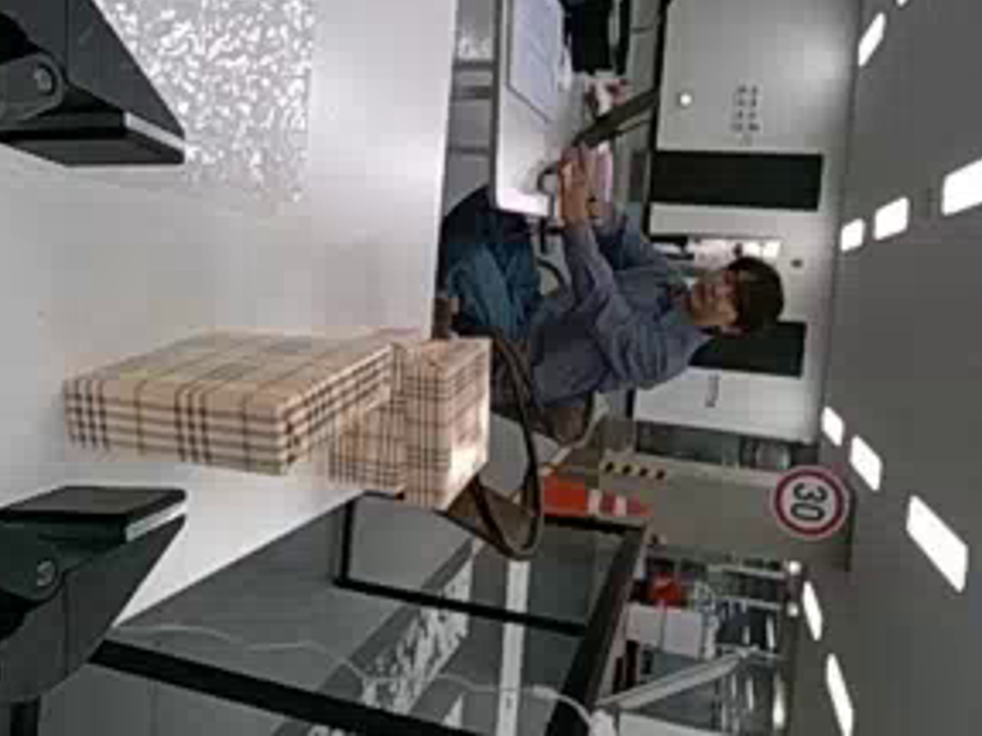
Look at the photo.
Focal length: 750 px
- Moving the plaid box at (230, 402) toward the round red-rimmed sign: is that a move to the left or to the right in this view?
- Right
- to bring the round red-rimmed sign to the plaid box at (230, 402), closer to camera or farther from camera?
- Closer
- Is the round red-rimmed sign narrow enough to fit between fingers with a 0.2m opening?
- No
